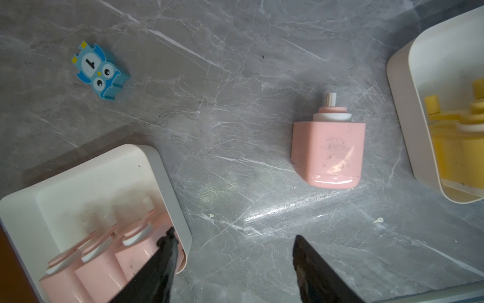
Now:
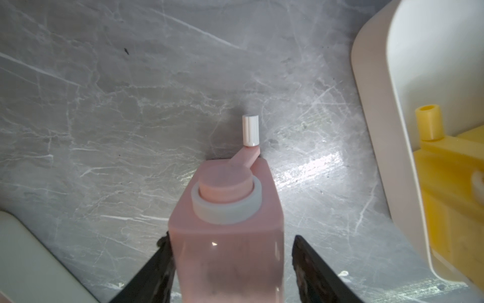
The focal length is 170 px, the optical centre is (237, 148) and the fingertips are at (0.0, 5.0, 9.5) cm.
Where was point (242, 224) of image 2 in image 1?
[347, 122]
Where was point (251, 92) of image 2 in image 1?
[328, 84]
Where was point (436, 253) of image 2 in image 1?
[443, 178]
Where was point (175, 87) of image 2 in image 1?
[285, 78]
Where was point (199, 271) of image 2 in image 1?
[324, 143]
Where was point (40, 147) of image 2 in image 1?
[194, 106]
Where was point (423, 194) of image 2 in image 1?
[432, 139]
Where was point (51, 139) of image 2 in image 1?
[202, 101]
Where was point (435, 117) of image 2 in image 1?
[435, 100]
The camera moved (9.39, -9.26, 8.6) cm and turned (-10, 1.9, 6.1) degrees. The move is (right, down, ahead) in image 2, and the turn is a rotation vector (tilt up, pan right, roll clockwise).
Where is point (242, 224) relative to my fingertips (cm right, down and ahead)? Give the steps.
Same point in image 1: (347, 122)
Lens distortion: small
Corrected for the turn = (347, 122) rotated by (10, -1.9, -6.1) degrees = (339, 80)
Parallax in y = 80 - 224 = -144 px
Pixels from centre = 80 - 148 = -68 px
Depth = (focal length · move down - pixels from centre · move ahead) / parallax = (170 · (-9.26) - (-68) · 8.6) / (-144) = (-1574.2 - (-584.8)) / (-144) = -989.4 / (-144) = 6.9 cm
Right of the camera ≈ 0.2 cm
Down from the camera ≈ 2.8 cm
Offset = (right, down, depth) - fingertips = (0.2, 2.8, 6.9) - (0.0, 5.0, 9.5) = (0.2, -2.2, -2.6) cm
Is that point where the fingertips would close? no
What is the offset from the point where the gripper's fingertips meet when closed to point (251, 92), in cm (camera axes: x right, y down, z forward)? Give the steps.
Same point in image 1: (328, 84)
Lens distortion: small
Corrected for the turn = (328, 84) rotated by (10, -1.9, -6.1) degrees = (319, 39)
Parallax in x = 319 - 251 = 68 px
Pixels from centre = 319 - 237 = 82 px
Depth = (focal length · move right - pixels from centre · move ahead) / parallax = (170 · 9.39 - 82 · 8.6) / 68 = (1596.3 - 705.2) / 68 = 891.1 / 68 = 13.1 cm
Right of the camera ≈ 1.1 cm
Down from the camera ≈ -4.1 cm
Offset = (right, down, depth) - fingertips = (1.1, -4.1, 13.1) - (0.0, 5.0, 9.5) = (1.1, -9.1, 3.6) cm
Is that point where the fingertips would close? no
